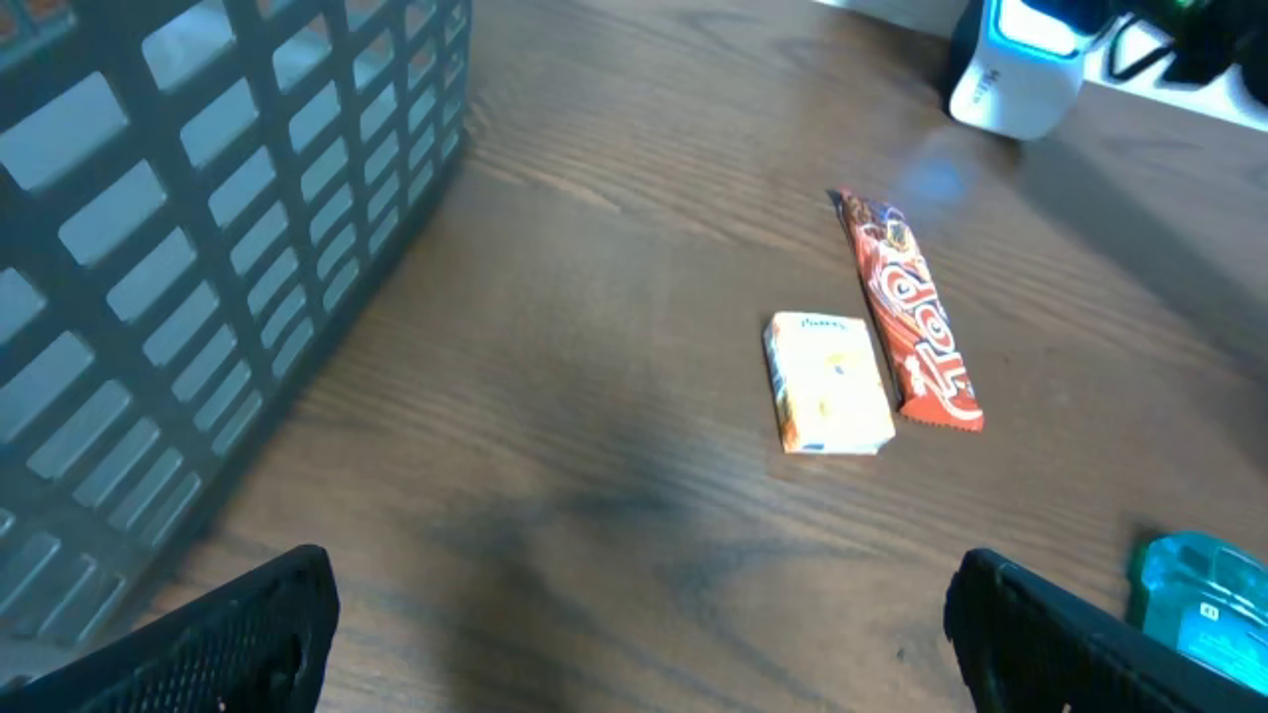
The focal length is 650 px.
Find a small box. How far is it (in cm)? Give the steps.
Position in the image: (825, 377)
Edges: (817, 315), (840, 451)
Apparent size = sqrt((840 - 817)^2 + (451 - 315)^2) = 138 px
Real size ≈ 7.6 cm
Depth = focal length * real size / apparent size = 650 * 7.6 / 138 = 35.8 cm
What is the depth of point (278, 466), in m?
0.282
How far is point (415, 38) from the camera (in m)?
0.249
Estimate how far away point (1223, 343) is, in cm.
43.9
